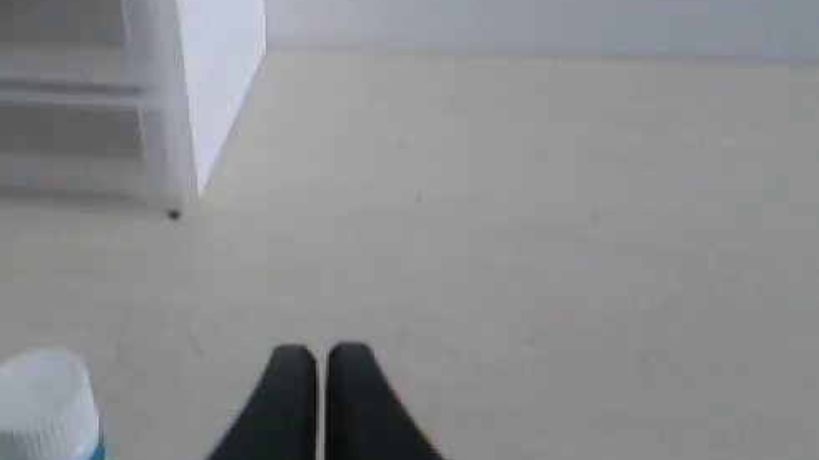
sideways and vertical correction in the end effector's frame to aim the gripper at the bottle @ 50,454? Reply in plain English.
Move 9.0 cm to the left and 10.8 cm down.
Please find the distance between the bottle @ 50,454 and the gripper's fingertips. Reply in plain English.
18.8 cm from the fingertips.
